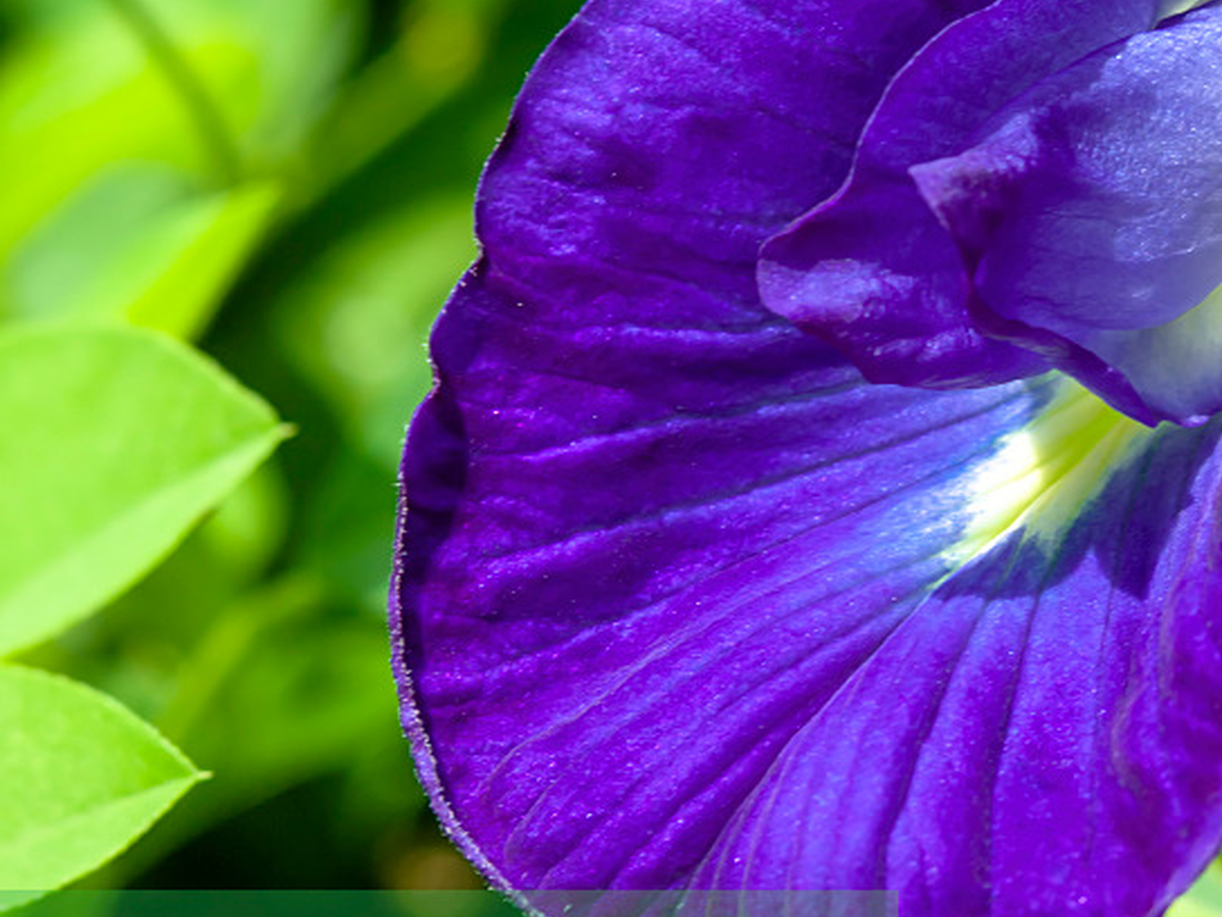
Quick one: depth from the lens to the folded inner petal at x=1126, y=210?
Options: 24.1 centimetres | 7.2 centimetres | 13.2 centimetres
13.2 centimetres
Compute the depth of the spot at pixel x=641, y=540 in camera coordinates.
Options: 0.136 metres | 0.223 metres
0.136 metres
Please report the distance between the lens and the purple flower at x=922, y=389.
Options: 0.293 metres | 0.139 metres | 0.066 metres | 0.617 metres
0.139 metres
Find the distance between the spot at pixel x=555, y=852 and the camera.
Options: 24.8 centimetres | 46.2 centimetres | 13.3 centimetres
13.3 centimetres
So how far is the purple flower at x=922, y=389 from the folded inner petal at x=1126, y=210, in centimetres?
1.2 centimetres
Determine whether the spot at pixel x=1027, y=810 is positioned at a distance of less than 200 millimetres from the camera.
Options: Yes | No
Yes
